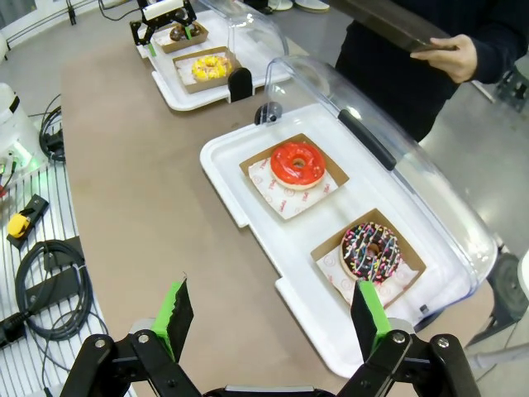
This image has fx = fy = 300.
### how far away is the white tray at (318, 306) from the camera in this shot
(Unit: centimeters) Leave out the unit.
40.6

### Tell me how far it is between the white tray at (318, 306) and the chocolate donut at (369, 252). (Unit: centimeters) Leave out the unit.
10.8

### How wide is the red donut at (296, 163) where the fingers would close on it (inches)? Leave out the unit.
3.6

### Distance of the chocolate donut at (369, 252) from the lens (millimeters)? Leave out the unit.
417

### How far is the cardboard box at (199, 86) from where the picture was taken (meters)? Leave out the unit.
0.620

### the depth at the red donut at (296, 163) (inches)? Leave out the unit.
19.7

